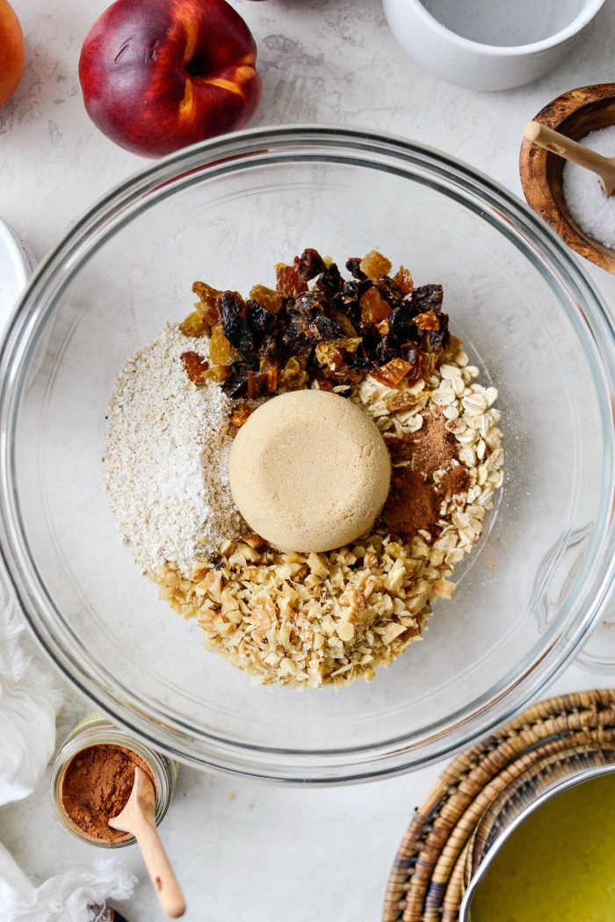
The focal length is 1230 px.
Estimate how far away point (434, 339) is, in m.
0.520
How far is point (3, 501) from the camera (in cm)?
51.5
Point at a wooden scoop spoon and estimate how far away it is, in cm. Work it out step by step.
Location: (149, 841)
Edges: (134, 769), (175, 917)
Apparent span = √((175 − 134)² + (917 − 769)²) = 154 px
True span ≈ 6.3 cm
Distance = focal length × true span / apparent span = 1230 × 6.3 / 154 = 50.3 cm
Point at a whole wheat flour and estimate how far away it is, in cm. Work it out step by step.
Location: (169, 459)
Edges: (163, 330), (182, 571)
Apparent span = √((182 − 163)² + (571 − 330)²) = 242 px
True span ≈ 10.3 cm
Distance = focal length × true span / apparent span = 1230 × 10.3 / 242 = 52.4 cm
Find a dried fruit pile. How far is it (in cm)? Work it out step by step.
Location: (319, 330)
Edges: (186, 335), (446, 318)
Apparent span = √((446 − 186)² + (335 − 318)²) = 261 px
True span ≈ 11.0 cm
Distance = focal length × true span / apparent span = 1230 × 11.0 / 261 = 51.8 cm
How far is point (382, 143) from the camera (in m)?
0.513
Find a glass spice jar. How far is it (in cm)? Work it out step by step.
Location: (112, 737)
Edges: (56, 755), (174, 791)
Apparent span = √((174 − 56)² + (791 − 755)²) = 123 px
True span ≈ 5.3 cm
Distance = focal length × true span / apparent span = 1230 × 5.3 / 123 = 53.0 cm
